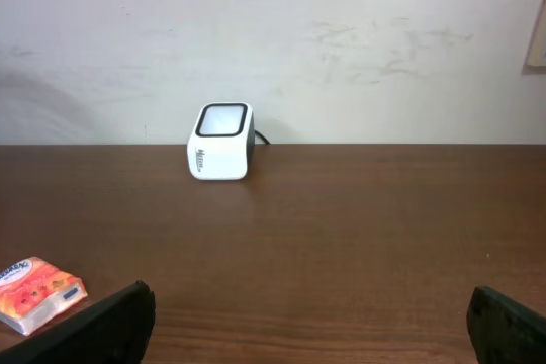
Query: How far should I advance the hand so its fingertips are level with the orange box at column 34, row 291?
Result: 14.6 centimeters.
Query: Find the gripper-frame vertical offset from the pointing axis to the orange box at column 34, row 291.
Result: Down 13.6 centimeters.
